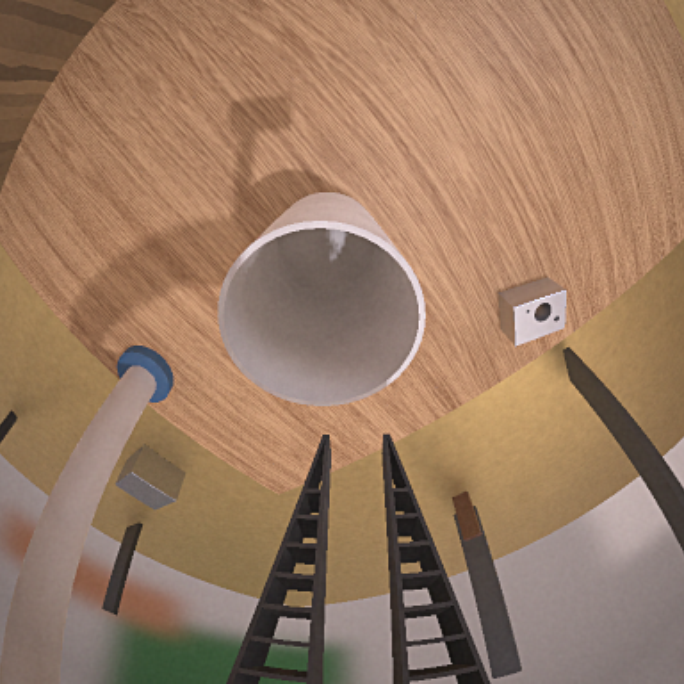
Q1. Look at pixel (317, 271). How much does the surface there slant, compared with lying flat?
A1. 0 degrees.

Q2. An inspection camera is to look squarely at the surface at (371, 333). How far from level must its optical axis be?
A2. 0 degrees.

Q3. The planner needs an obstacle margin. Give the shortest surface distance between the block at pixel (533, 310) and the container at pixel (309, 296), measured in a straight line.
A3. 6.3 inches.

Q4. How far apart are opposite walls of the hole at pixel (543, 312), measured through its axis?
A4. 1.0 inches.

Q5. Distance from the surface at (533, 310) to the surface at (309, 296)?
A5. 10.0 inches.

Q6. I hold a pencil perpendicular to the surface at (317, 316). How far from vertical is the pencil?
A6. 90 degrees.

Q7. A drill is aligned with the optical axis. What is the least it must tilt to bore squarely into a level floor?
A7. 32 degrees.

